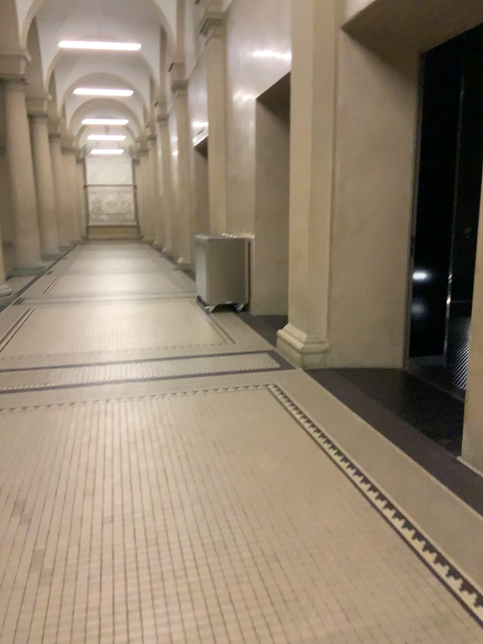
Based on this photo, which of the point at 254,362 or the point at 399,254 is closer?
the point at 399,254

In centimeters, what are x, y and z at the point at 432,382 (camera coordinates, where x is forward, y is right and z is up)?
(424, 153, -54)

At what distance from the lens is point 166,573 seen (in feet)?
6.52

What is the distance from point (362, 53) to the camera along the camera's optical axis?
163 inches

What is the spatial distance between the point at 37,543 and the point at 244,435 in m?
1.37

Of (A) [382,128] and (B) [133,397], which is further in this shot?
(A) [382,128]

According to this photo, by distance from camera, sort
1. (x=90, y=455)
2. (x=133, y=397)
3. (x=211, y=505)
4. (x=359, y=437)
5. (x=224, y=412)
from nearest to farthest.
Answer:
(x=211, y=505)
(x=90, y=455)
(x=359, y=437)
(x=224, y=412)
(x=133, y=397)

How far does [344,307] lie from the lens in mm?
4543

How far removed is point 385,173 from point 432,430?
211 centimetres

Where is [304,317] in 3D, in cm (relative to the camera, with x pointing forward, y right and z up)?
(466, 56, -2)

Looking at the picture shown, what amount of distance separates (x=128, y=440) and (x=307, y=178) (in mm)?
2568

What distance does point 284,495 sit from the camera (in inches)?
99.8

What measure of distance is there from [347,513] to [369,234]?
262cm

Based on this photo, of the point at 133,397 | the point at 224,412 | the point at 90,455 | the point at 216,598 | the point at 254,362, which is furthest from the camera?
the point at 254,362

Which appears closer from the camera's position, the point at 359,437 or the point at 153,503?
the point at 153,503

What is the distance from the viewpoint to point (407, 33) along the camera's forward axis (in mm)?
3812

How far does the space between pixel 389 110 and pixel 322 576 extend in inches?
139

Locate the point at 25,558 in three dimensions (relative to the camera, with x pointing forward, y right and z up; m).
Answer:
(2.09, -0.84, -0.96)

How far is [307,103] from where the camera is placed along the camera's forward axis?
14.3 feet

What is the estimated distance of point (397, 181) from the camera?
14.2 ft

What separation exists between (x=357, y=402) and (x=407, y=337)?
41.4 inches

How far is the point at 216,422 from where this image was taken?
3.44 meters

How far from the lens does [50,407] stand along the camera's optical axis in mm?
3766
